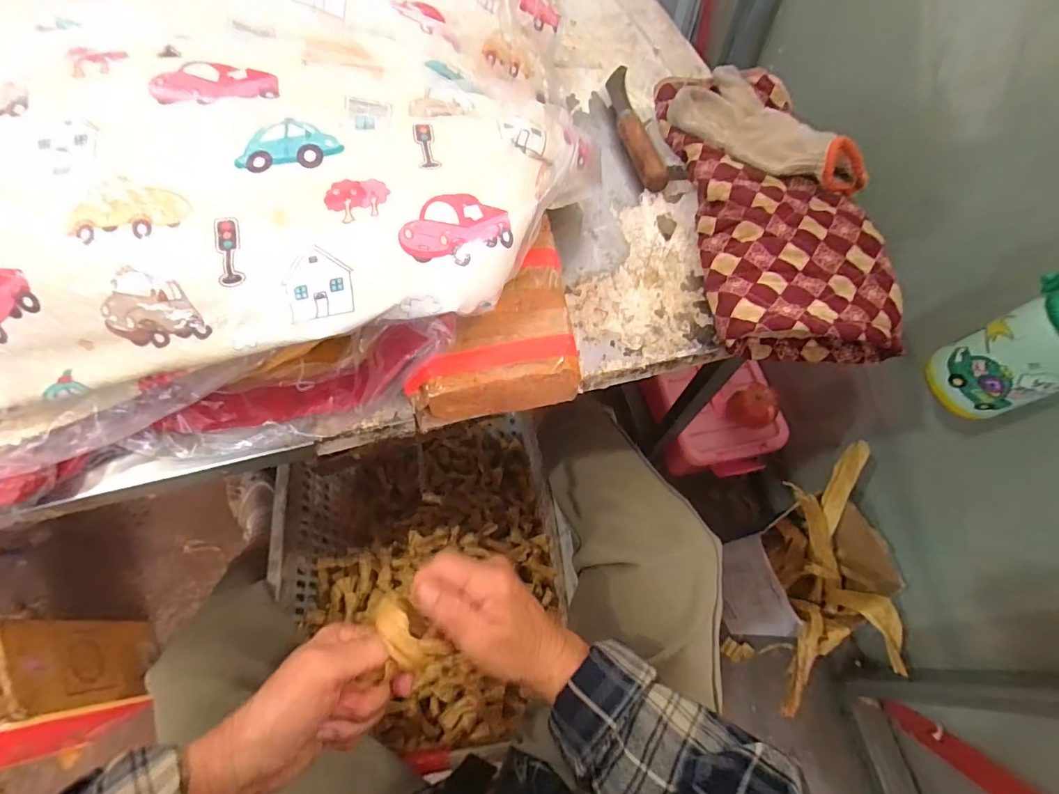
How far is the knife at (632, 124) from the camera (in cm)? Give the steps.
Edges: (610, 75), (660, 191)
Real size parallel to the image plane ≈ 13.9 cm
Size in pixels = √((660 - 610)² + (191 - 75)²) = 126 px
Focal length ≈ 480 px
Depth = focal length · real size / size in pixels = 480 · 13.9 / 126 = 53.0 cm
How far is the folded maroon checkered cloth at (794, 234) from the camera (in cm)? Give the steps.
Edges: (732, 67), (814, 362)
Real size parallel to the image plane ≈ 28.8 cm
Size in pixels = √((814 - 732)² + (362 - 67)²) = 306 px
Depth = focal length · real size / size in pixels = 480 · 28.8 / 306 = 45.2 cm
